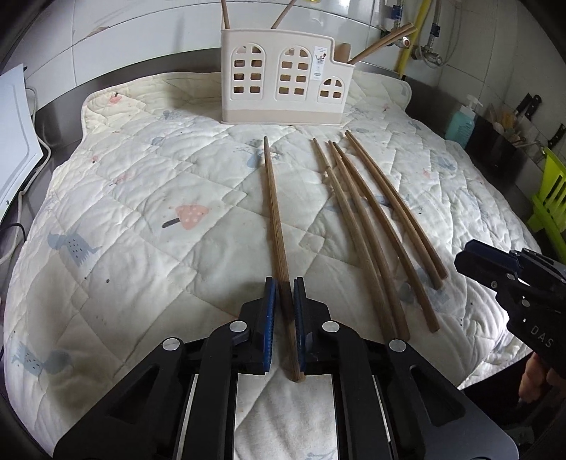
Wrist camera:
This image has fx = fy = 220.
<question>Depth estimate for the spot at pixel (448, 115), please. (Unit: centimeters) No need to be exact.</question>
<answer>47 cm</answer>
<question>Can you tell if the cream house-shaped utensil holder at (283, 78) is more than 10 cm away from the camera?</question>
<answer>Yes</answer>
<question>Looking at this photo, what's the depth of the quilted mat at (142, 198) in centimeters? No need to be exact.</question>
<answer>17 cm</answer>
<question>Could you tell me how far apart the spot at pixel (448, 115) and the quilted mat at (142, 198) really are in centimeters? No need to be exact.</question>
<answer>78 cm</answer>
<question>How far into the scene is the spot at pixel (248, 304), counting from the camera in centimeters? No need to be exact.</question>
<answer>10 cm</answer>
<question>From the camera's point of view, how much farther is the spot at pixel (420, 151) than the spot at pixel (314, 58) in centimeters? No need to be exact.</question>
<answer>8 cm</answer>
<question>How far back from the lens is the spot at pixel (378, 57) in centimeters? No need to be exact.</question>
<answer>39 cm</answer>
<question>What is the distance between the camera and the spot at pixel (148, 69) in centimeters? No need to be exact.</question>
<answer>26 cm</answer>
